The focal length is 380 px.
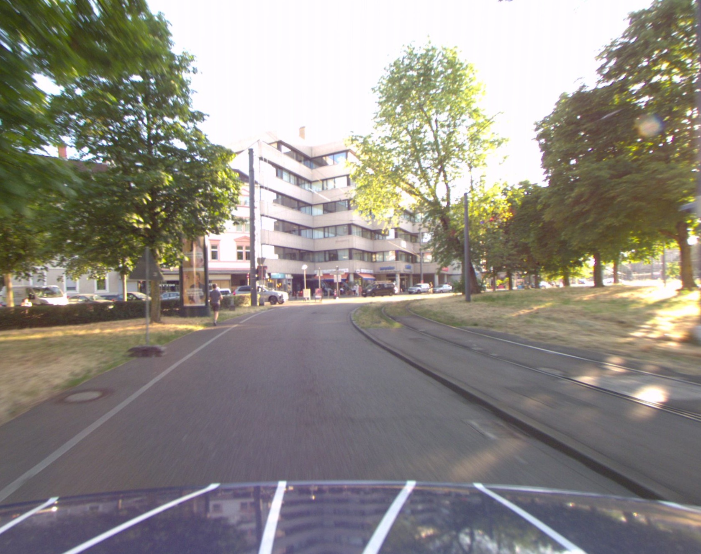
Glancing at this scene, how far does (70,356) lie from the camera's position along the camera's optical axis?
7515 millimetres

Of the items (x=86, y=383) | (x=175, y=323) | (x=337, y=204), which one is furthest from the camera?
(x=337, y=204)

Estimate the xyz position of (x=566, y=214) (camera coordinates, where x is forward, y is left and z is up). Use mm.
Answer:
(25040, -12091, 3559)

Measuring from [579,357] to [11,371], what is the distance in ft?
37.5

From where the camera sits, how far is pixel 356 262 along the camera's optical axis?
6233 centimetres

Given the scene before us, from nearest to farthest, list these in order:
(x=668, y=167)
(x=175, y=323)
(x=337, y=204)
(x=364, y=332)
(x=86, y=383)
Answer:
(x=86, y=383) → (x=364, y=332) → (x=175, y=323) → (x=668, y=167) → (x=337, y=204)

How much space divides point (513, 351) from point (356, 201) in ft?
99.3

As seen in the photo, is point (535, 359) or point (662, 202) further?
point (662, 202)

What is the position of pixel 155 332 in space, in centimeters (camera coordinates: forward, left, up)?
(1185, 669, -187)

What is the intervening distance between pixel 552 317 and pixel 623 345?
4.53 metres

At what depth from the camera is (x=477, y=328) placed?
13.9 meters

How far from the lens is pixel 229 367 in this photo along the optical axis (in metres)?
7.63

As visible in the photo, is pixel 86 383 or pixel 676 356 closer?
pixel 86 383

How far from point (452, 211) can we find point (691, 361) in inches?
1002

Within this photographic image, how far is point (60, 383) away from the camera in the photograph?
227 inches

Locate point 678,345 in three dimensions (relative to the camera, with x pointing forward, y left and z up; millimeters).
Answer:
(9176, -6530, -1440)

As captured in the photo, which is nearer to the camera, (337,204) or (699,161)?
(699,161)

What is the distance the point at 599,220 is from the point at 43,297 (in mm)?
31988

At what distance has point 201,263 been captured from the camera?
691 inches

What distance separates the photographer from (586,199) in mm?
20713

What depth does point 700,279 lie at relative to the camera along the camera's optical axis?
32.1ft

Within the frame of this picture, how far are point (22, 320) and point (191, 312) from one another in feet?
22.3

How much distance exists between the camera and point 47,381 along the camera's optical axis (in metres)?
5.71
